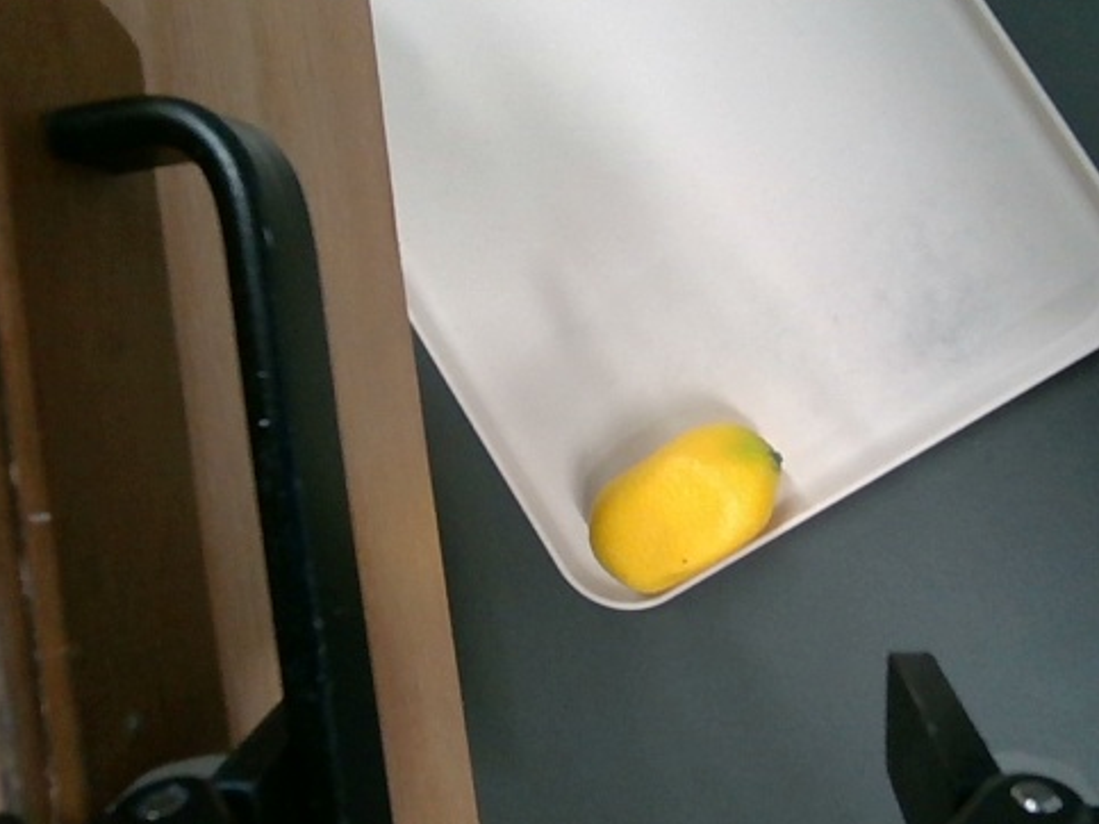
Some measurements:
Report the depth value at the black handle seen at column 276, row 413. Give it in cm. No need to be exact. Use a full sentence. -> Relative to the camera, the black handle seen at column 276, row 413 sits at a depth of 11 cm.
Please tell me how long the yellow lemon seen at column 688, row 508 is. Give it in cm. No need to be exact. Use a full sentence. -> Lengthwise, the yellow lemon seen at column 688, row 508 comes in at around 8 cm.
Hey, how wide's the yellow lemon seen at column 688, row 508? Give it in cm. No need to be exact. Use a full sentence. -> The real-world width of the yellow lemon seen at column 688, row 508 is close to 5 cm.
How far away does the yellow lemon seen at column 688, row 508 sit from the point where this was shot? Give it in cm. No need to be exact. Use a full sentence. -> The yellow lemon seen at column 688, row 508 has a depth from the camera of 33 cm.
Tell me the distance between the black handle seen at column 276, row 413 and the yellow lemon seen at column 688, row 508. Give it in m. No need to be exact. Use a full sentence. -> The actual distance between the black handle seen at column 276, row 413 and the yellow lemon seen at column 688, row 508 is close to 0.23 m.
